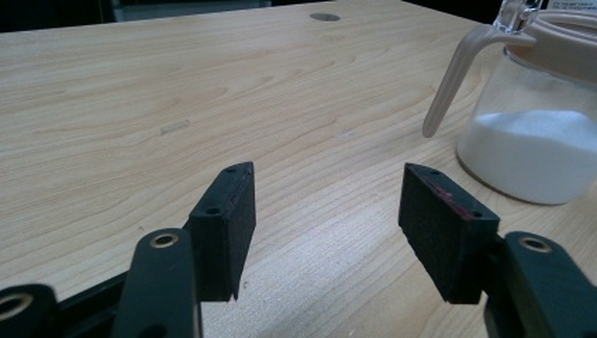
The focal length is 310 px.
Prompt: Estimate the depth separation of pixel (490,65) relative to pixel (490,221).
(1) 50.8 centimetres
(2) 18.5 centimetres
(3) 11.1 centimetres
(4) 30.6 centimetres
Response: 4

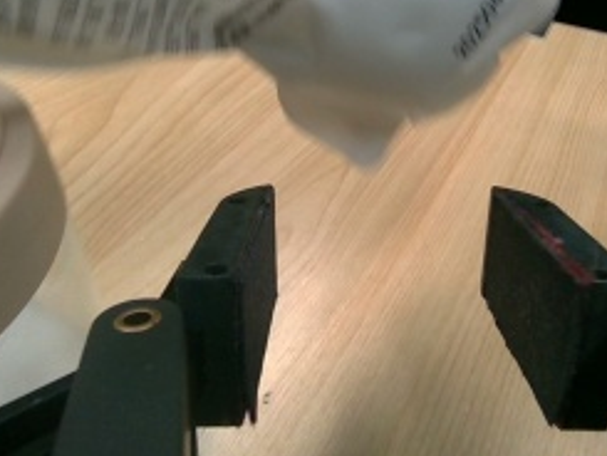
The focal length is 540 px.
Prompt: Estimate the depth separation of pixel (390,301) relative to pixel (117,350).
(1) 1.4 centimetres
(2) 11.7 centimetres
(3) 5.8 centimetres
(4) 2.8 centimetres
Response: 2

